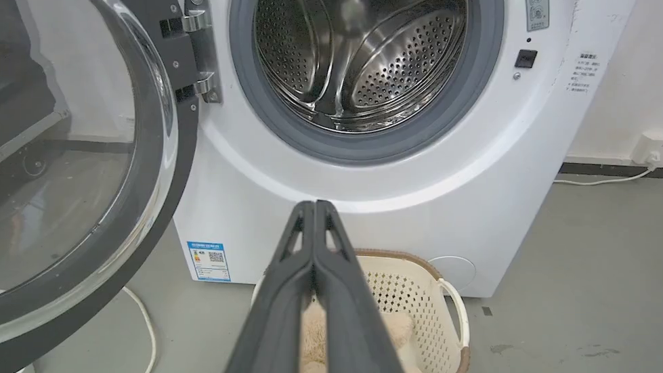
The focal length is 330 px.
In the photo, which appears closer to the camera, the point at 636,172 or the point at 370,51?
the point at 370,51

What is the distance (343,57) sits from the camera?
0.777 m

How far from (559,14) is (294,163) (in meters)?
0.392

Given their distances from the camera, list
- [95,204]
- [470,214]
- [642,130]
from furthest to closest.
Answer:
1. [642,130]
2. [470,214]
3. [95,204]

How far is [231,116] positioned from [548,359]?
0.701m

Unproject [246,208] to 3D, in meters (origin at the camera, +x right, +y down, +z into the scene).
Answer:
(-0.143, 0.037, 0.557)

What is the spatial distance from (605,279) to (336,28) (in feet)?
2.774

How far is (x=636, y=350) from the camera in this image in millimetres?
616

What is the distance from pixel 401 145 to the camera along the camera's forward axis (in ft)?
1.640

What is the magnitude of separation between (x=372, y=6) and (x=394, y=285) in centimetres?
59.0

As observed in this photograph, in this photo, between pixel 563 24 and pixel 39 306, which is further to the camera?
pixel 563 24

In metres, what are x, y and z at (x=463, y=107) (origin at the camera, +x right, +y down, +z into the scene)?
(0.182, -0.108, 0.463)

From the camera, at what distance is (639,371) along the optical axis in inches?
22.93

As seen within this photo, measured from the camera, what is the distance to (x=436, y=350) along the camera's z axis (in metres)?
0.525

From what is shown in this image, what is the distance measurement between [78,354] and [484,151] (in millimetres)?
771

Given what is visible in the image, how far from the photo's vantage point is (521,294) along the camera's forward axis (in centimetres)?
72.2

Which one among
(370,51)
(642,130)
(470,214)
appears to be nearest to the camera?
(470,214)

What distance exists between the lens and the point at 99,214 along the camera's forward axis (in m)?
0.346

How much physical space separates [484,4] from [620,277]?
759 mm

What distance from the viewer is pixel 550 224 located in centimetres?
91.7

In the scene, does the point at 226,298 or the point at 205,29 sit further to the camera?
the point at 226,298

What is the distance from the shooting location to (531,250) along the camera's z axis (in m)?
0.835

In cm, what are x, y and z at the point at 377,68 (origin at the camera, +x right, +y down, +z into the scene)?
(10.6, -27.5, 77.5)
